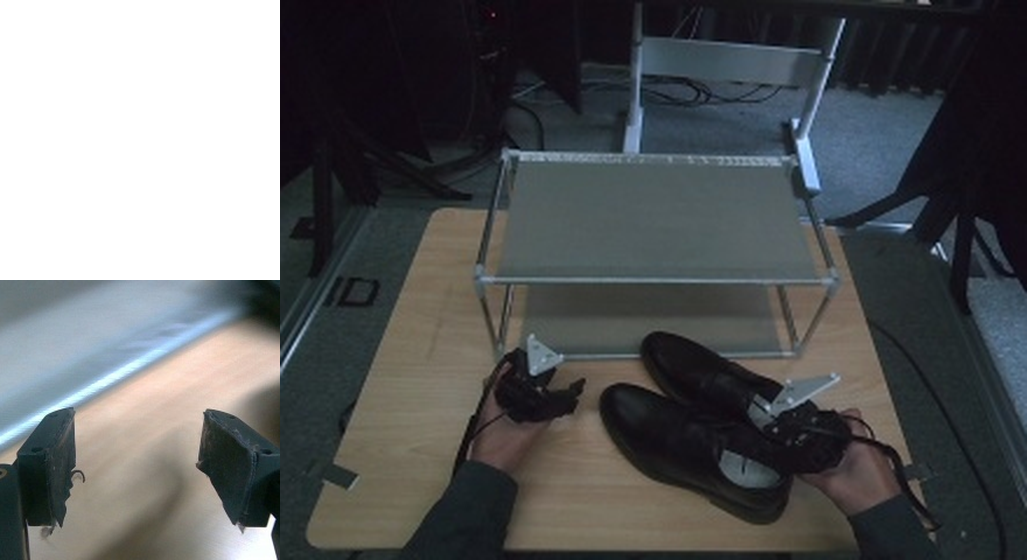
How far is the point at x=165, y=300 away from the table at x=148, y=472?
Looks like 13.5 cm.
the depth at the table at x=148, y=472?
The depth is 12.3 cm.
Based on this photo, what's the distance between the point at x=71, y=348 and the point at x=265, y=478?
They're about 13.6 cm apart.
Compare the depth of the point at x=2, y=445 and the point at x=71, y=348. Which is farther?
That's the point at x=71, y=348.
